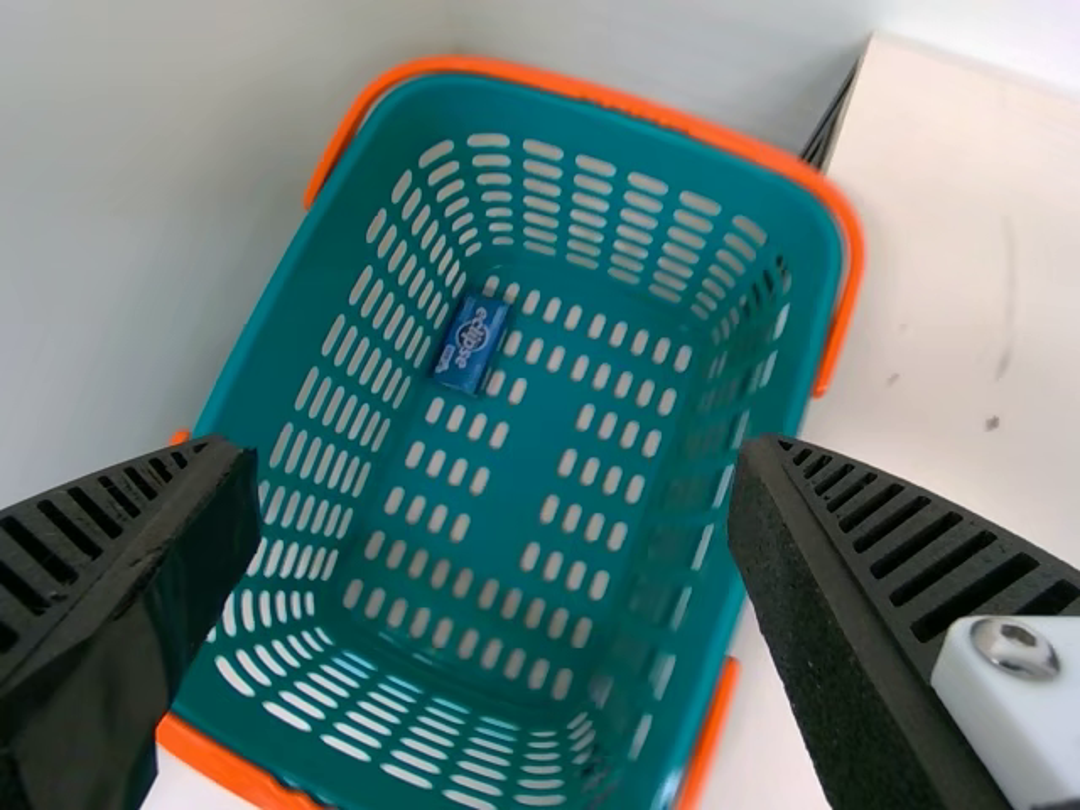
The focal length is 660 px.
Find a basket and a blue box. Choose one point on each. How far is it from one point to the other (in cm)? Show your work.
Basket: pixel (481, 611), depth ≈ 46.6 cm
Blue box: pixel (469, 341), depth ≈ 49.7 cm
Offset in the image plane ≈ 19.4 cm
Depth offset = 49.7 − 46.6 = 3.1 cm
Distance = √(offset in the image plane² + depth offset²) = √(19.4² + 3.1²) = 19.6 cm
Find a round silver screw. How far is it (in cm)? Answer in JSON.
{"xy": [1006, 642], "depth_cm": 6.2}
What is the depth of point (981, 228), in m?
0.384
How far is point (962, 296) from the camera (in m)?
0.375
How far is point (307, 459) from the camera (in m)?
0.386
